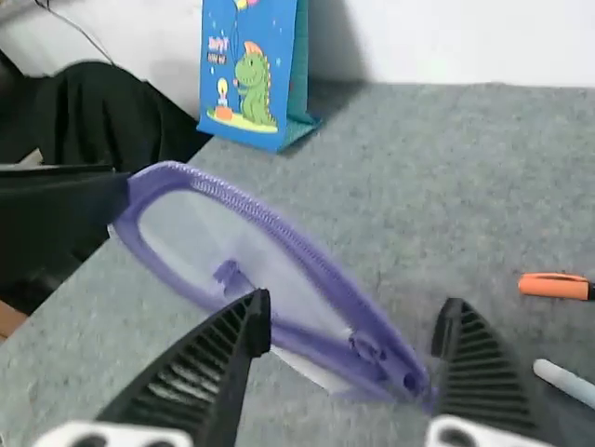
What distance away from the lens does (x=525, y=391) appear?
0.085m

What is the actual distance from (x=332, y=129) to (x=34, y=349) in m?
0.443

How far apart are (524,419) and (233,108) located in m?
0.556

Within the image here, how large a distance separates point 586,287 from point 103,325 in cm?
44.8

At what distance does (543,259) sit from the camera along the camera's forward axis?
0.956 feet

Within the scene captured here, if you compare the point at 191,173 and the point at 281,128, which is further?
the point at 281,128

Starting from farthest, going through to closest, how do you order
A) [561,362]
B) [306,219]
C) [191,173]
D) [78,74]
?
[78,74] > [306,219] > [561,362] > [191,173]

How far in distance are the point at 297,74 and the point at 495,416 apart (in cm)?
47.7

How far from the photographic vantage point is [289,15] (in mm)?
481

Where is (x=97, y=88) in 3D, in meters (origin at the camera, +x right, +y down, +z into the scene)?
(-0.375, -0.251, 0.815)

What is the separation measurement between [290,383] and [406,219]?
167mm

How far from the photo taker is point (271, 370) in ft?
1.120

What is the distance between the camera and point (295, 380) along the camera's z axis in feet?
1.074

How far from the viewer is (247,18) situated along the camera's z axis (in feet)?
1.758

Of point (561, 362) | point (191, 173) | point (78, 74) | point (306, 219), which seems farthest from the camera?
point (78, 74)

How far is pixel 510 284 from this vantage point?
29.1 centimetres

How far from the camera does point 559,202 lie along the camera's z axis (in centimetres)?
31.3

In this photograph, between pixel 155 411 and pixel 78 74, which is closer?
pixel 155 411

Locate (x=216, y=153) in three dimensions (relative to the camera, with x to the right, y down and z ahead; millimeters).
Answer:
(-110, -94, 607)

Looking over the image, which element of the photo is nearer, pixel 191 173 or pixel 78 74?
pixel 191 173

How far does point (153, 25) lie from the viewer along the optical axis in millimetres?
803

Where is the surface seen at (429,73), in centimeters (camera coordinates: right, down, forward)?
(16.6, -17.5, 51.1)

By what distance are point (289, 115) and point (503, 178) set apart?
26.6 centimetres
